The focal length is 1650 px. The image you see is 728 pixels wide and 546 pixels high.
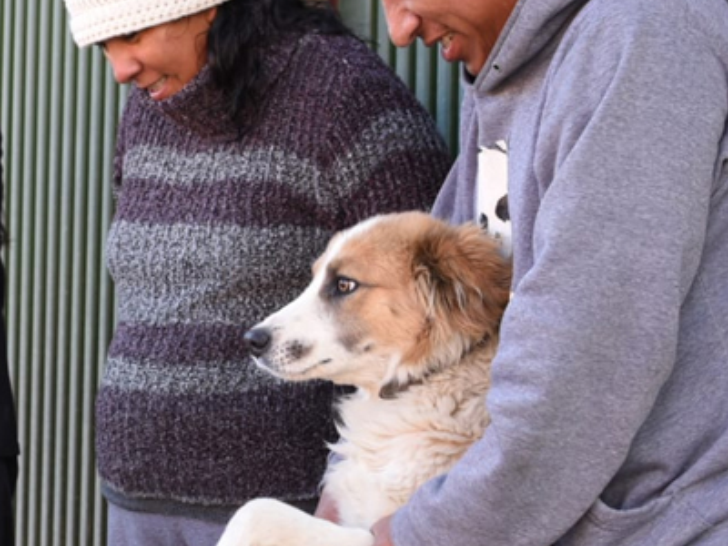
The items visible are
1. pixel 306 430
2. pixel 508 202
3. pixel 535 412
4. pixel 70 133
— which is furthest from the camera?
pixel 70 133

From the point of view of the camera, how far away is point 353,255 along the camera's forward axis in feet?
7.93

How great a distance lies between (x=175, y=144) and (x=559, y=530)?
118cm

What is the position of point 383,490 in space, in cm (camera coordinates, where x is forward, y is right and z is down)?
(236, 3, 31)

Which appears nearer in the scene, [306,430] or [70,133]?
[306,430]

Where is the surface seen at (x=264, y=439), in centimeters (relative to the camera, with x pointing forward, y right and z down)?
(265, -16, 27)

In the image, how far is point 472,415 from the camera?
239 centimetres

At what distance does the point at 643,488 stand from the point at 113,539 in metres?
1.26

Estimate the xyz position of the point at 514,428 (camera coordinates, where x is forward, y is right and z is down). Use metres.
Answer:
(1.80, 0.15, 0.17)

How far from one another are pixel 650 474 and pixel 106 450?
1.20m

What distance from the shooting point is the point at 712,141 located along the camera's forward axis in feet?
5.90

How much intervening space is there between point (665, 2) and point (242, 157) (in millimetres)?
955

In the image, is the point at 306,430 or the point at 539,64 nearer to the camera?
the point at 539,64

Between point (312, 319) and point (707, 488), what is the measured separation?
80 centimetres

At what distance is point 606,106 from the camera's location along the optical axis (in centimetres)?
178

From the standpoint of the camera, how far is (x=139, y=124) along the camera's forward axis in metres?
2.84

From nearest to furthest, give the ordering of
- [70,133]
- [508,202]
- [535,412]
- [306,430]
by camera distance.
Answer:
[535,412]
[508,202]
[306,430]
[70,133]

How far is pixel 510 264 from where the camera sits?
7.75 feet

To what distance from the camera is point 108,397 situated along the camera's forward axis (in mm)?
2783

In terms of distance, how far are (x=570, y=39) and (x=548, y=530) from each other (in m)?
0.54

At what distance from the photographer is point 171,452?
2.67m

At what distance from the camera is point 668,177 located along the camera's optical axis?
176cm

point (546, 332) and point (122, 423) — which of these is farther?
point (122, 423)
